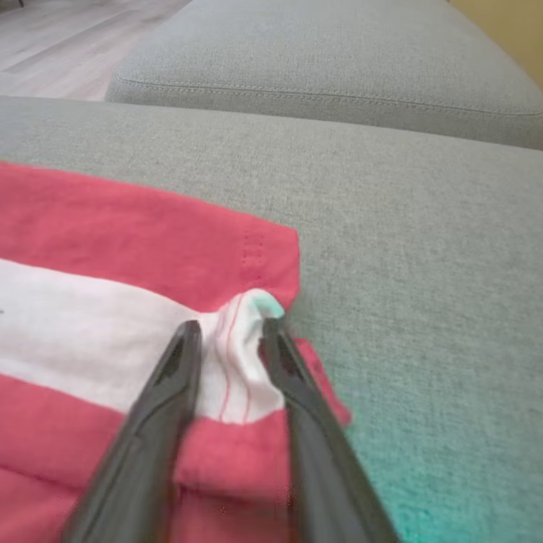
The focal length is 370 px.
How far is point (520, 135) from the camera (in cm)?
40.3
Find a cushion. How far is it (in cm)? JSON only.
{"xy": [381, 62], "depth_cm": 42.1}
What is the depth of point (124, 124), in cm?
24.1
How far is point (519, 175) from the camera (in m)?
0.213
